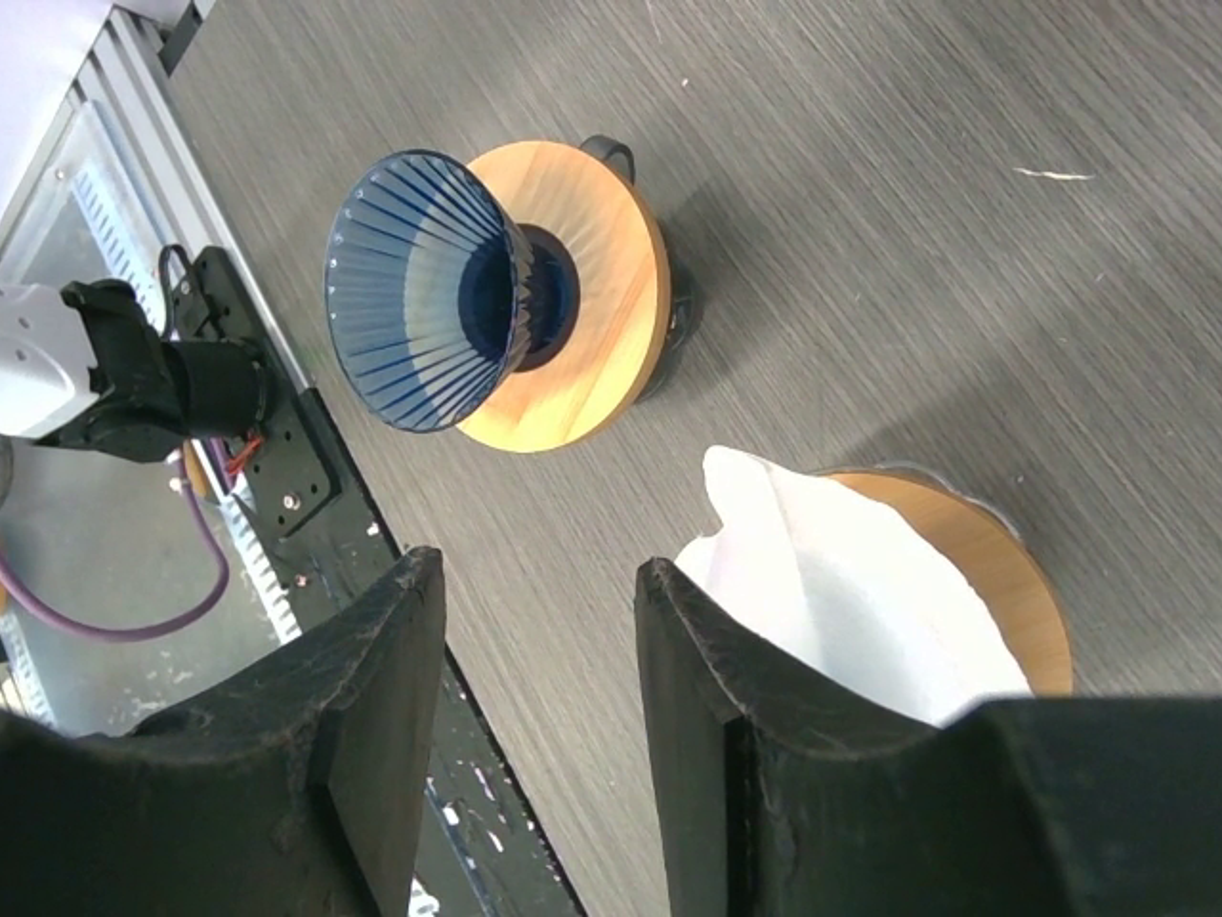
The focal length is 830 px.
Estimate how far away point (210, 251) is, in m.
0.559
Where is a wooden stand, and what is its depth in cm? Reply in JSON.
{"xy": [961, 530], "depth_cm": 24.5}
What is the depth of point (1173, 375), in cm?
29.0
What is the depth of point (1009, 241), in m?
0.314
